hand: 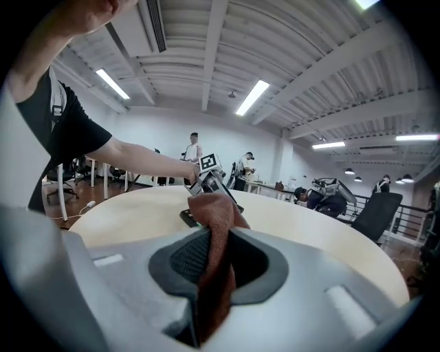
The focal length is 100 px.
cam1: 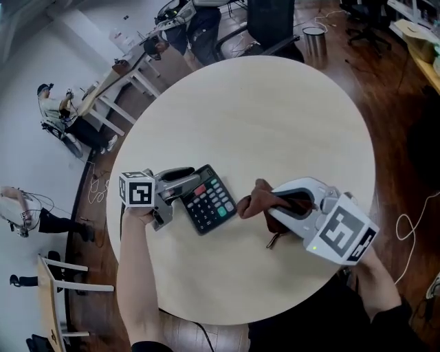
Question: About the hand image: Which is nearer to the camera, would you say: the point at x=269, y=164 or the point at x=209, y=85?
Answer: point at x=209, y=85

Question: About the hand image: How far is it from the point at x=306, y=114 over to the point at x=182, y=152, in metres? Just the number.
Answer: 3.99

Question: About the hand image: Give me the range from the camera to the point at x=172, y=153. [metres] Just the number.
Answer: 3.07

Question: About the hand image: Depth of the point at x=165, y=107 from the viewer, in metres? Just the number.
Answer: 2.86

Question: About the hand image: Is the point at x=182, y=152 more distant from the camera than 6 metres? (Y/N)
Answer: N

